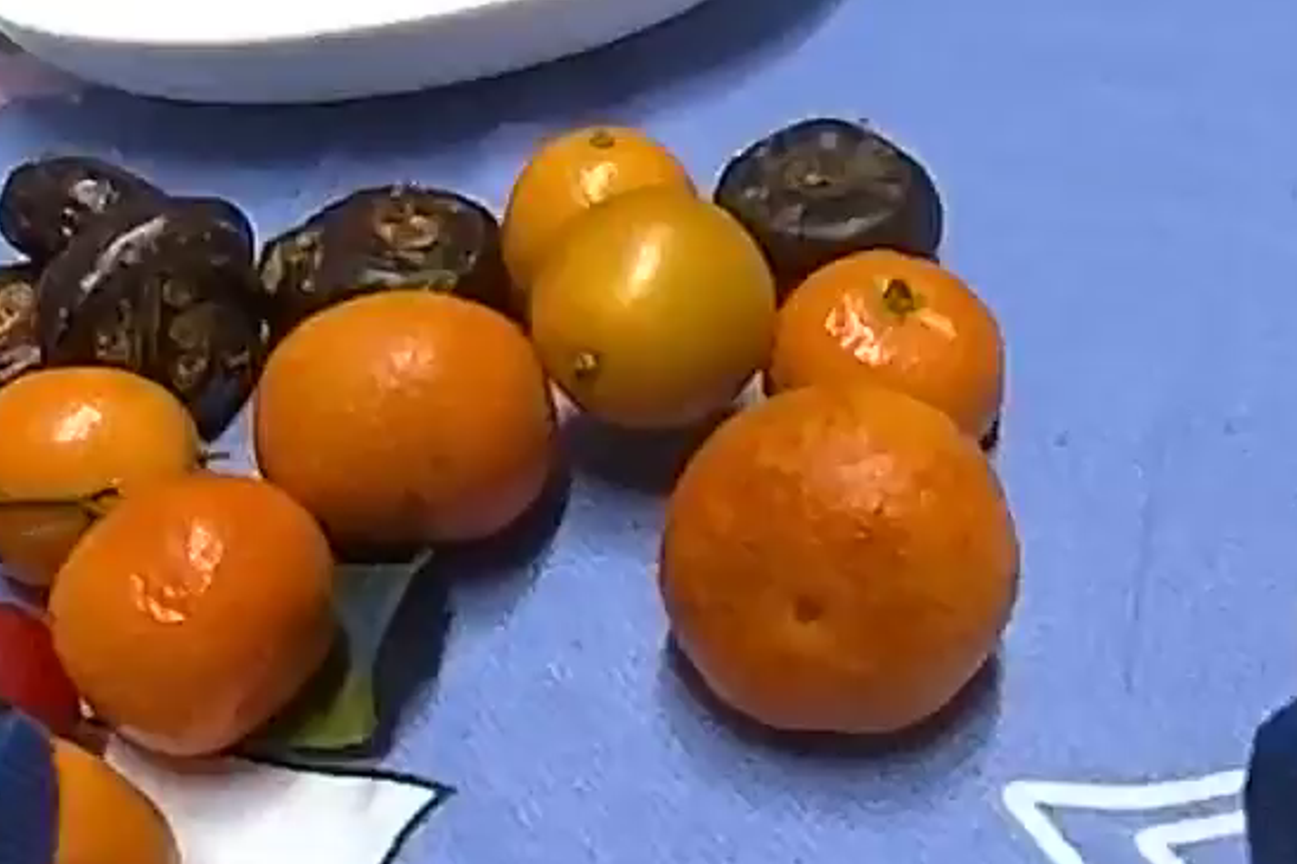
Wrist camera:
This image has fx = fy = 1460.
**Question:** If I tell someone standing where the camera is to look left of the large orange at [839, 562] to find the green leaf, is that correct advice?
**Answer:** Yes.

**Question:** A point further along the ray from the large orange at [839, 562] past the green leaf lies on which side of the green leaf, left or right?
**Answer:** Left.

